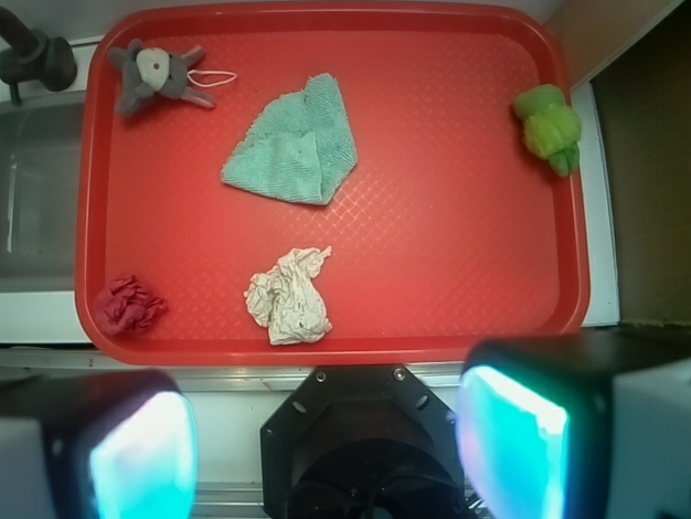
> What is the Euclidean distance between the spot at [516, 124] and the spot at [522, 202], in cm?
around 6.9 cm
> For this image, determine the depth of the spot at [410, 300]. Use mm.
around 293 mm
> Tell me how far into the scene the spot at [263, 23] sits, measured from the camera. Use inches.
around 11.9 in
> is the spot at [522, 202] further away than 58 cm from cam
no
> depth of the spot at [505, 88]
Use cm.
around 31.6 cm
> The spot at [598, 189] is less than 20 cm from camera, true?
no
